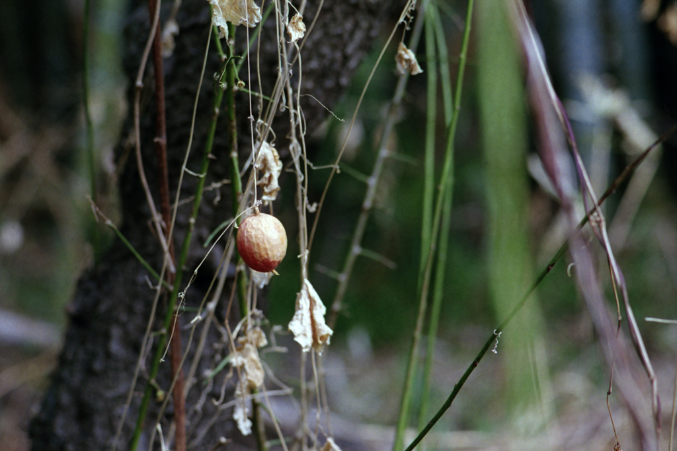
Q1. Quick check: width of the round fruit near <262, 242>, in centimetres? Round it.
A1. 4 centimetres.

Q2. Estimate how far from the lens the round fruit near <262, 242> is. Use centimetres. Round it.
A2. 54 centimetres.

